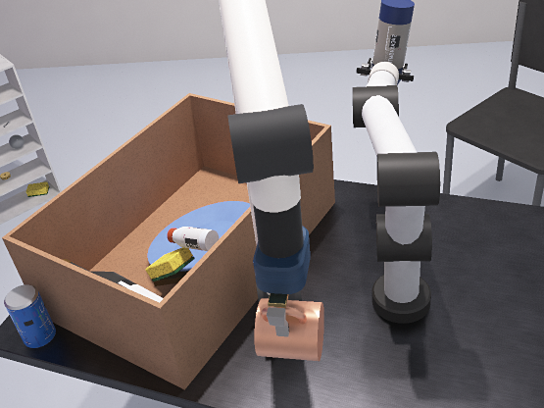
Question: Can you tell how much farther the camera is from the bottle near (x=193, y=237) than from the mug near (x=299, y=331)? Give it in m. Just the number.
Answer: 0.43

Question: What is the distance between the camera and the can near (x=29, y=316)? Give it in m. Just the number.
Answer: 1.24

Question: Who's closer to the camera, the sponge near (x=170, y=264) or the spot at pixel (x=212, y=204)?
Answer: sponge near (x=170, y=264)

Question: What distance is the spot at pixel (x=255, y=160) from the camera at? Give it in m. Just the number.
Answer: 0.65

